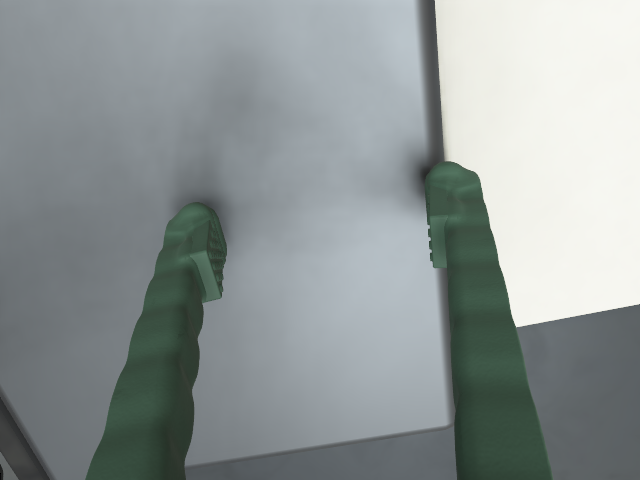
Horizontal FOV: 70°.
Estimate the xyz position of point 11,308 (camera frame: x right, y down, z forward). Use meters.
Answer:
(-0.130, 0.029, 0.191)

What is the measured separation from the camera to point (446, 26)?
0.846 ft

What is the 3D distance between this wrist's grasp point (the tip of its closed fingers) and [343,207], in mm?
10

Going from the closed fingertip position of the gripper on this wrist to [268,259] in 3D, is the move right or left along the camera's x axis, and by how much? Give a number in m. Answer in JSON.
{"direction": "left", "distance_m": 0.022}

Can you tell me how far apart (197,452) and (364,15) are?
0.212 meters

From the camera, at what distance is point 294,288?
0.630 feet

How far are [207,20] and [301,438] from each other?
0.626 ft

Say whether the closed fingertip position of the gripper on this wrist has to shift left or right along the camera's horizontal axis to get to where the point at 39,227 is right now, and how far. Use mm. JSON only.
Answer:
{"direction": "left", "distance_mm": 110}

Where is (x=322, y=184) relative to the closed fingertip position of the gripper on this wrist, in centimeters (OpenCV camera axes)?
(0.0, -1.1, 0.0)

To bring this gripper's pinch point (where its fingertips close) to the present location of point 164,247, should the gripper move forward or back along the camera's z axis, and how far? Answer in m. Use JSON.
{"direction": "back", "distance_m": 0.021}

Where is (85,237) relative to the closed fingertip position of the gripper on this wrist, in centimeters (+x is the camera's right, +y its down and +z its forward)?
(-9.3, 0.9, 0.6)

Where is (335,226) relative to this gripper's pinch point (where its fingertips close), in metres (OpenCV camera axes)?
(0.005, 0.005, 0.008)

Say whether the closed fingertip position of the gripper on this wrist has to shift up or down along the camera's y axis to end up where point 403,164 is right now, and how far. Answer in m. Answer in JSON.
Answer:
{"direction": "up", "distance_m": 0.019}

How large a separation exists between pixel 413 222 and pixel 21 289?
0.536 ft

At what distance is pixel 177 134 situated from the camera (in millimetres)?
164

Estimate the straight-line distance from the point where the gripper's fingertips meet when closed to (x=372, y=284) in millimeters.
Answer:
41

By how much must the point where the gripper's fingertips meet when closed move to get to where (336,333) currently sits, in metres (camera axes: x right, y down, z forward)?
(0.007, 0.052, 0.029)

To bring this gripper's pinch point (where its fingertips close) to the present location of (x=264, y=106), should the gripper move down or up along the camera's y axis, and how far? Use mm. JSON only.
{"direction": "up", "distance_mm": 37}

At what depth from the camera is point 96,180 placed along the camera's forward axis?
17.0cm

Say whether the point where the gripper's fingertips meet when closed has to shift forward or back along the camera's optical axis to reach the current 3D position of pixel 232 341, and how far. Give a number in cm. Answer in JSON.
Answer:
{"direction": "forward", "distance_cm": 2.9}
